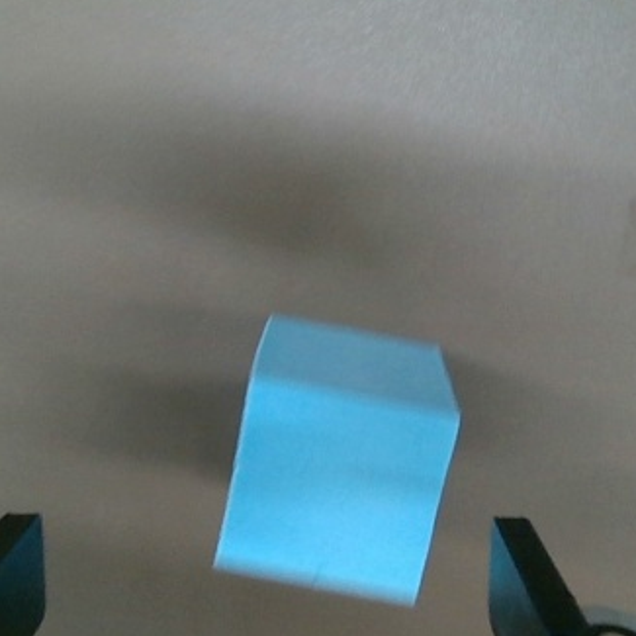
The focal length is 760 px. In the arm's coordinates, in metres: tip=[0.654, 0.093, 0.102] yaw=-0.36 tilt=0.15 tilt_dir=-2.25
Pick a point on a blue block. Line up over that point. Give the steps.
Blue block: at (335, 456)
Going straight down, the gripper lands at: (292, 406)
Offset right in the image ~ 0.013 m
Offset up in the image ~ -0.017 m
Image right, in the arm's axes = (cos(yaw), sin(yaw)) = (cos(-0.36), sin(-0.36)) = (0.936, -0.352)
Image up, in the arm's axes = (-sin(yaw), cos(yaw)) = (0.352, 0.936)
Move = offset right * image right + offset up * image up = 0.013 * (0.936, -0.352) + (-0.017) * (0.352, 0.936) = (0.006, -0.020) m
Goal = tip + move = (0.654, 0.093) + (0.006, -0.020) = (0.660, 0.073) m
Distance to move = sqrt(0.006**2 + (-0.020)**2) = 0.021 m
Lined up before the move (within 0.02 m)? 0.021 >= 0.02, so no
